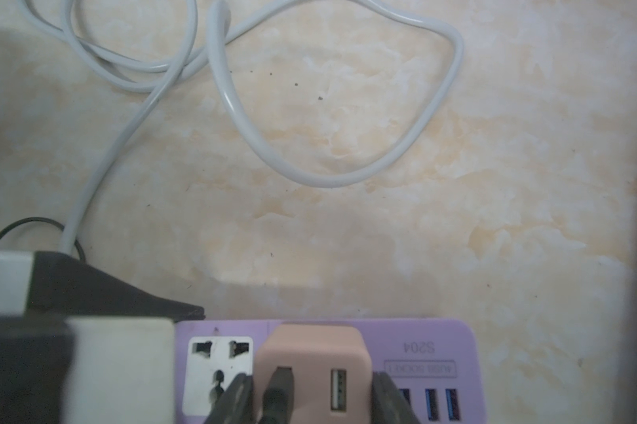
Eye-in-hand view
Which way would you flick the short lilac power strip @ (428, 366), left or right from the camera's view, to widen its gap to the pale pink plug block @ (313, 354)?
Answer:
right
To lose sight of the short lilac power strip @ (428, 366) as quickly as possible by panning, which way should the camera go, right or left?
Answer:
left
